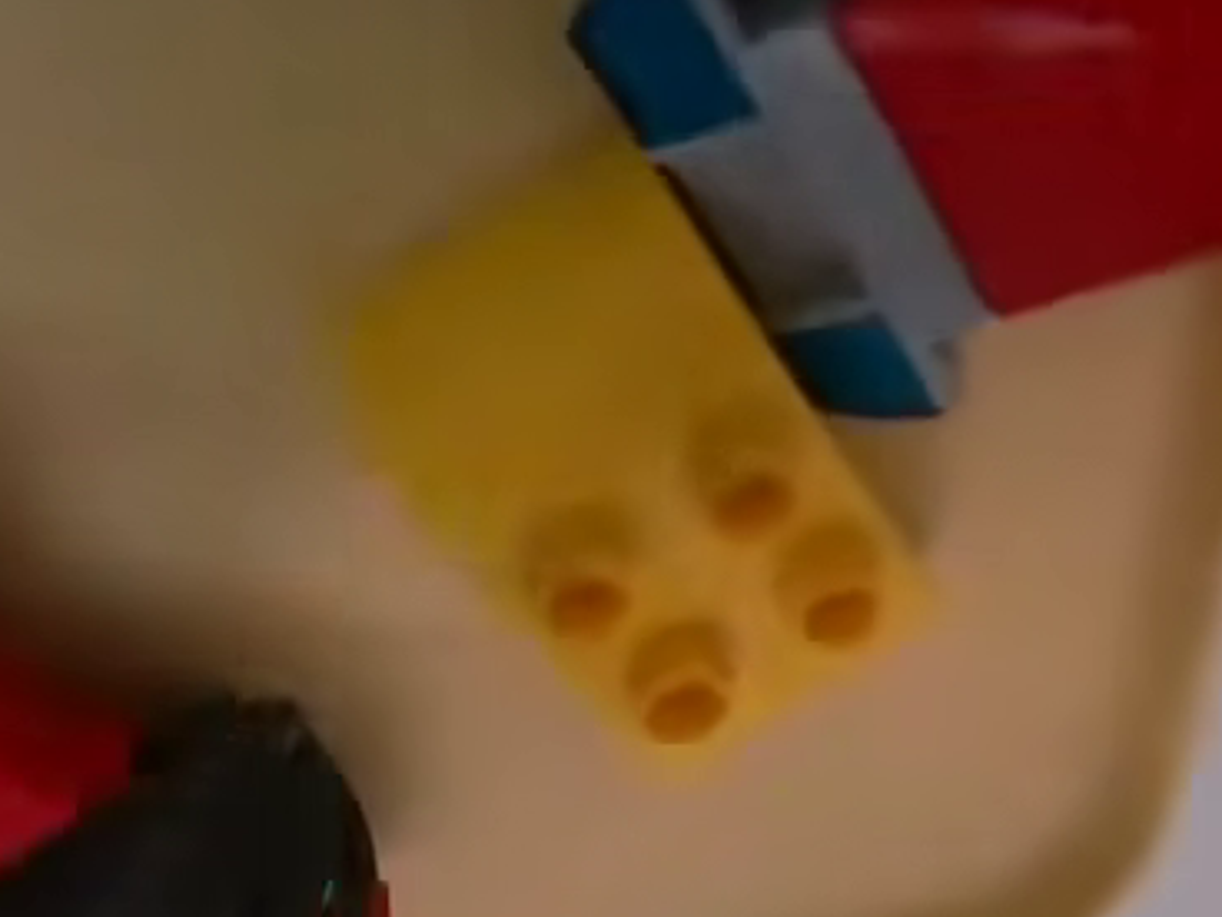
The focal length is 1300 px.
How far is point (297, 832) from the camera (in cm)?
8.9
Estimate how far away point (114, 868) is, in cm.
6.7
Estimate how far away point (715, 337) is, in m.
0.107
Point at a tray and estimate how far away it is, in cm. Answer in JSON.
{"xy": [107, 64], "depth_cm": 9.9}
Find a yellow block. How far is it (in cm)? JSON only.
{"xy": [579, 403], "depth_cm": 10.7}
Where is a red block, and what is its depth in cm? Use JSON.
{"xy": [1074, 38], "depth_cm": 9.3}
